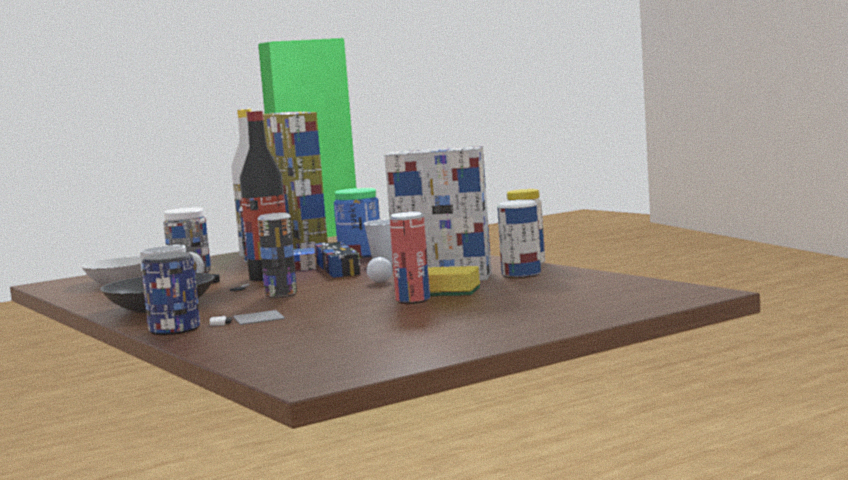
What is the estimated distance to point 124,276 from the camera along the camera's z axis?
7.082 feet

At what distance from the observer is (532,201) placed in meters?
1.938

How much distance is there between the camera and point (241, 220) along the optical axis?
91.31 inches

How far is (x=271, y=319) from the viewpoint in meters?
1.730

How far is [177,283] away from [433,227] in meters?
0.460

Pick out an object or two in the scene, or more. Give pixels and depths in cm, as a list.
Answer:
- can (170, 293): 167.0 cm

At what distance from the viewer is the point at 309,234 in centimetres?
238.8

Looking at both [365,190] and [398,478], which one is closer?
[365,190]

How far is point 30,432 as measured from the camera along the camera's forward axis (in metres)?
3.681

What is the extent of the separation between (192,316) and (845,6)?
14.979ft

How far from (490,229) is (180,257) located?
6036 millimetres

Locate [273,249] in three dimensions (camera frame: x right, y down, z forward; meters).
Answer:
(-0.243, 0.015, 1.897)

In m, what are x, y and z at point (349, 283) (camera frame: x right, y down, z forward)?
(-0.127, 0.074, 2.004)

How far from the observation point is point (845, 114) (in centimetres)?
554.4

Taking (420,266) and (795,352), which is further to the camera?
(795,352)

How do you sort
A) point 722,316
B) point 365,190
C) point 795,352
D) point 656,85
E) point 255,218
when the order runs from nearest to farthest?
point 722,316 < point 255,218 < point 365,190 < point 795,352 < point 656,85

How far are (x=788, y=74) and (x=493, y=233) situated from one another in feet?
7.284

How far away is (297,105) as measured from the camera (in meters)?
3.631
